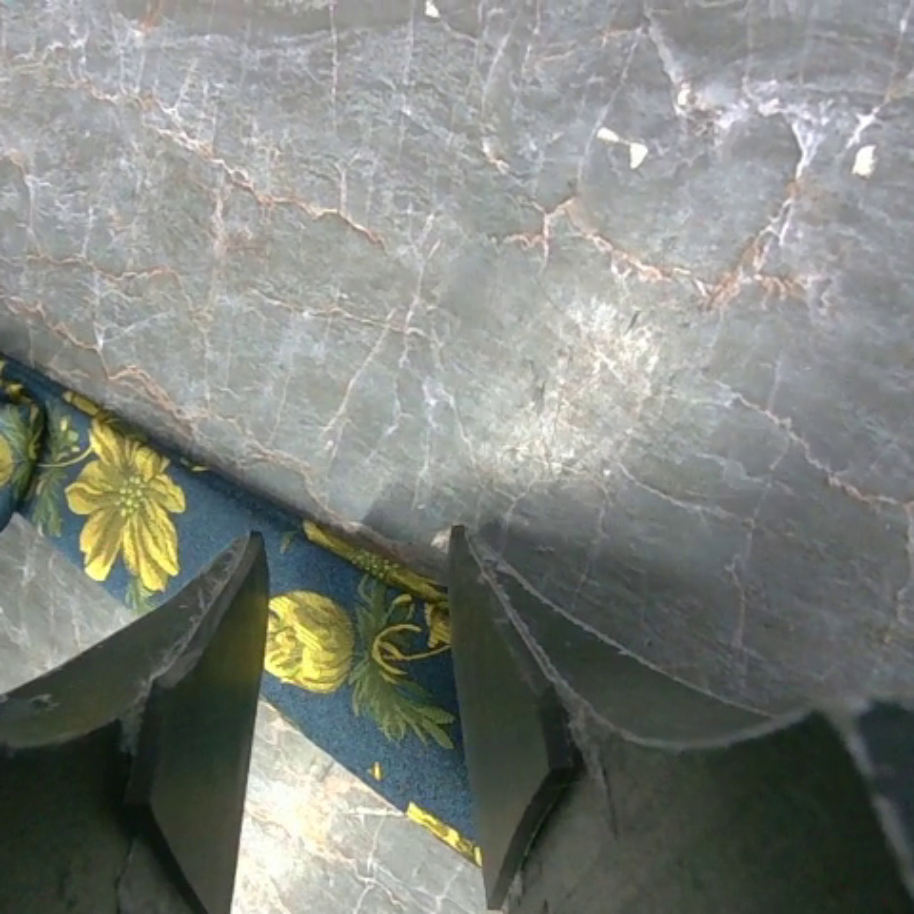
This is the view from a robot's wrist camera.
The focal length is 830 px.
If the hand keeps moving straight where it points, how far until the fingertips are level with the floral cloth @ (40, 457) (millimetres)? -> 52
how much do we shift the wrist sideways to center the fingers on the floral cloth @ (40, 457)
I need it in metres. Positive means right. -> -0.081
